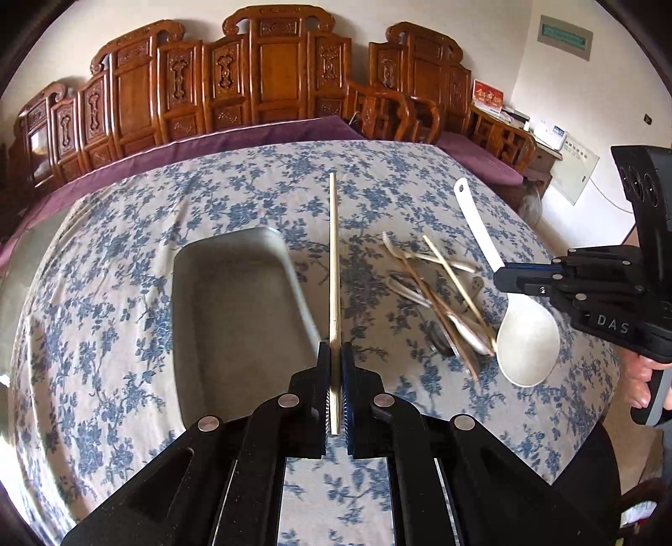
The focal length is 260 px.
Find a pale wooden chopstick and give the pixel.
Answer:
(333,252)

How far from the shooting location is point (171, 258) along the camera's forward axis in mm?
303

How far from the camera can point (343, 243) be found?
0.35 meters

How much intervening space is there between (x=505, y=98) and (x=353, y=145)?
1667mm

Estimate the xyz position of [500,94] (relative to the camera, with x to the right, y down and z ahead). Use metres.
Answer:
(1.113, -1.292, 1.109)

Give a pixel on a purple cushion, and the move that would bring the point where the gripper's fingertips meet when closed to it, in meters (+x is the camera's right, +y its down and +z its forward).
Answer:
[252, 139], offset (-0.319, -0.599, 0.712)

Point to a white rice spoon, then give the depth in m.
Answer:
[527, 345], 0.142 m

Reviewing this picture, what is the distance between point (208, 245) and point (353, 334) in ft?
0.61

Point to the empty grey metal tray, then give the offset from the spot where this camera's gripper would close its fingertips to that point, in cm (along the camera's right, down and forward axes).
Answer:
(235, 328), offset (-10.3, 0.9, 12.2)

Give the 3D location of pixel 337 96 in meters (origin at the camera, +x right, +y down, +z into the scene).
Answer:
(0.011, -0.915, 1.008)

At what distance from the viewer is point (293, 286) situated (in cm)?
28.4

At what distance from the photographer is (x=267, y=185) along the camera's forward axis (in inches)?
16.81

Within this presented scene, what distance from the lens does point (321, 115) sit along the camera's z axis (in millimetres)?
1055

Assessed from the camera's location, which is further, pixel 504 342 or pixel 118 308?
pixel 118 308

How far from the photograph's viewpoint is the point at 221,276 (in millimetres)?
288

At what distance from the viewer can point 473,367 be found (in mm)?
242

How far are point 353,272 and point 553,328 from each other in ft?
0.76

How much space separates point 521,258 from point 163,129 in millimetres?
1387

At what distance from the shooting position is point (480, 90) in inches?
43.55

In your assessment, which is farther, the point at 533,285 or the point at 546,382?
the point at 546,382

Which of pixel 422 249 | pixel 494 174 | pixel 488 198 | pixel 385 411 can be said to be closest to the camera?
pixel 385 411
